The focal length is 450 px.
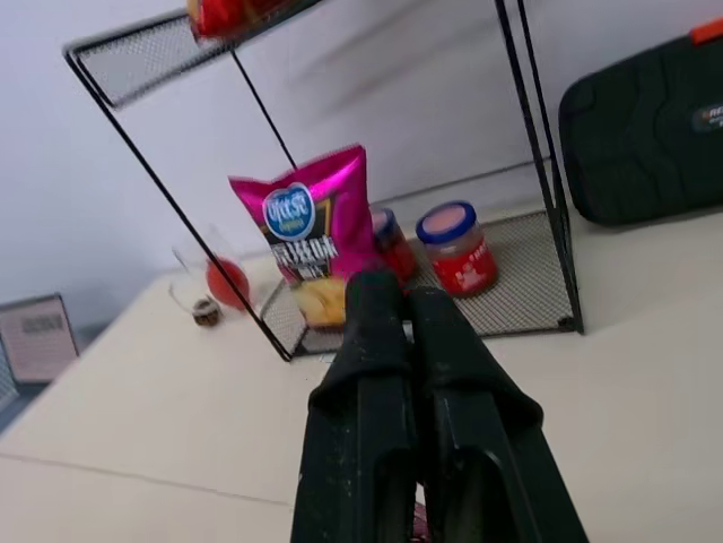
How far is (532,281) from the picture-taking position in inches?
16.60

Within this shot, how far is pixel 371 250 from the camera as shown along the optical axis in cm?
40.8

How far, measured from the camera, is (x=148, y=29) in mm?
377

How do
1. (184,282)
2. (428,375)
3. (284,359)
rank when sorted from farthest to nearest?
(184,282) > (284,359) > (428,375)

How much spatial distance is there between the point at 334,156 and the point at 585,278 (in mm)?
243

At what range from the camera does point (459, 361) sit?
0.064 m

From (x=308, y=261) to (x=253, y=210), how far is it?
70 millimetres

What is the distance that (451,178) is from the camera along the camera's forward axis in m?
0.545

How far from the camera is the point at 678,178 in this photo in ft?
1.228

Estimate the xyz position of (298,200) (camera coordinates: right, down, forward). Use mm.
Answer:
(-50, -61, 385)

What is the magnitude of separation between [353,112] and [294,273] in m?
0.233

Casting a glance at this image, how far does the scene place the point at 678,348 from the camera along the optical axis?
30.5cm

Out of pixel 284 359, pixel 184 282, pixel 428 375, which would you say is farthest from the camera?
pixel 184 282

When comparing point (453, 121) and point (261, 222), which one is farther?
point (453, 121)

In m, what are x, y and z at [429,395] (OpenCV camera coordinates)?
(0.010, 0.017, 0.062)

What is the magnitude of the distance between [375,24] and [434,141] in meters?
0.142

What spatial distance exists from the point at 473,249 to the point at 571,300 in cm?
10.2

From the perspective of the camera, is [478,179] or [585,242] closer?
[585,242]

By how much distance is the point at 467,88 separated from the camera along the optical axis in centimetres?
48.0

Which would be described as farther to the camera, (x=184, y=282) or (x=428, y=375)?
(x=184, y=282)

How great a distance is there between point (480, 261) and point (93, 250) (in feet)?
2.708

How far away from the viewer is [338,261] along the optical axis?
0.393 meters

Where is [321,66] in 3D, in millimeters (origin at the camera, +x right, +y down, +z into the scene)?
(-42, -239, 516)
